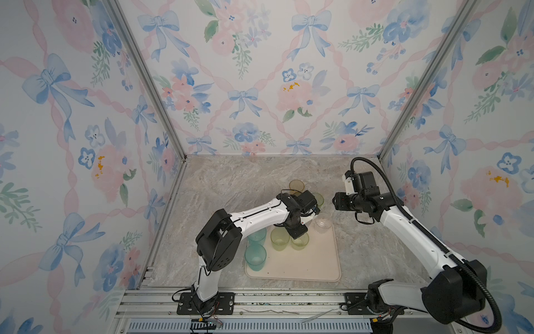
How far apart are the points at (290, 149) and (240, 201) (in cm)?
45.2
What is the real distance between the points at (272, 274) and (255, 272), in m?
0.07
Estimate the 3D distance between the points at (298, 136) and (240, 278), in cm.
78.7
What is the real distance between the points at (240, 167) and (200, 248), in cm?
71.6
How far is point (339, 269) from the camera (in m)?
0.83
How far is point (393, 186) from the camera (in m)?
1.18
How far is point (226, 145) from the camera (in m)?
1.23
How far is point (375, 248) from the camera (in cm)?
89.8
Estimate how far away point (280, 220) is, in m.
0.60
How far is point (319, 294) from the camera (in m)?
0.79
